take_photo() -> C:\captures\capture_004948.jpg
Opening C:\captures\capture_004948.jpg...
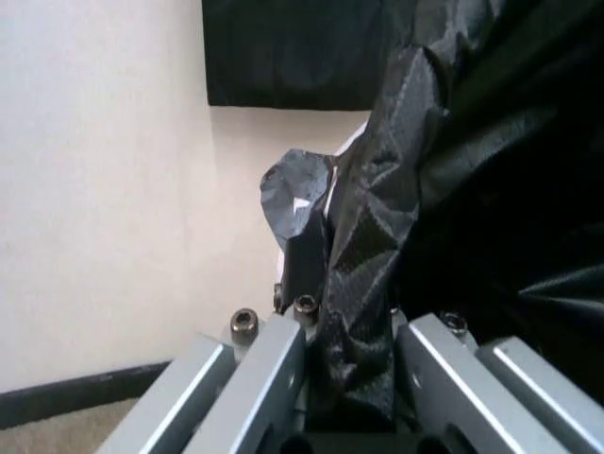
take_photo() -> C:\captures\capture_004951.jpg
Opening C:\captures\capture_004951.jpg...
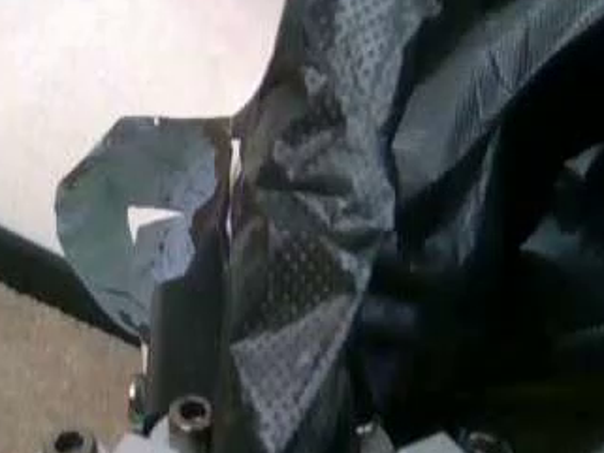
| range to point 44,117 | 0.49 m. |
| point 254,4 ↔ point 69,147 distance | 0.19 m. |
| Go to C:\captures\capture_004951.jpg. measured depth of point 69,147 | 0.51 m. |
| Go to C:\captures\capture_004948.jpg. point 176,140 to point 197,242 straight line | 0.13 m. |
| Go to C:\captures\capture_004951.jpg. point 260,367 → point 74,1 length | 0.42 m. |
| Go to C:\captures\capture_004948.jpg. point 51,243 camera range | 0.42 m. |
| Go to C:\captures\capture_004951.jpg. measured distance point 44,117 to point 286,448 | 0.47 m. |
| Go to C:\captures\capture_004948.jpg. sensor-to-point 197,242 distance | 0.48 m. |
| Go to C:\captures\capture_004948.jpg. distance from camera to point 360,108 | 0.43 m. |
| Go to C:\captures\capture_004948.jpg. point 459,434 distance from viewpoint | 0.07 m. |
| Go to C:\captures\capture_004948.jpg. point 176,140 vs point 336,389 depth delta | 0.33 m. |
